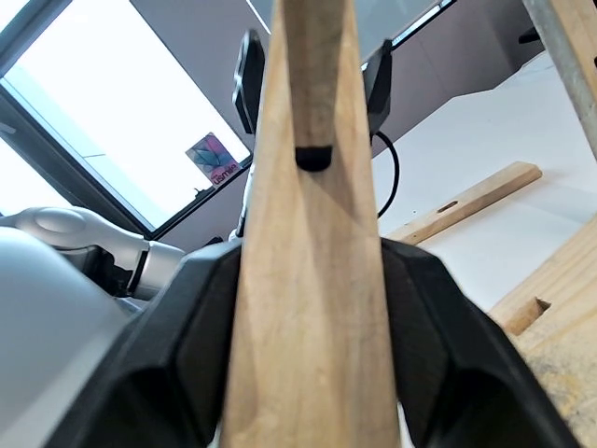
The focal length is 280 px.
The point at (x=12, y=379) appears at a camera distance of 0.160 m.
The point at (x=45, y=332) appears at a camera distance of 0.182 m.
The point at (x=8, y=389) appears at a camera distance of 0.157 m.
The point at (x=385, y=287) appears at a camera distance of 0.079 m.
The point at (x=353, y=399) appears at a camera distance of 0.068 m.
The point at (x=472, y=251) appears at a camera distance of 0.336 m.
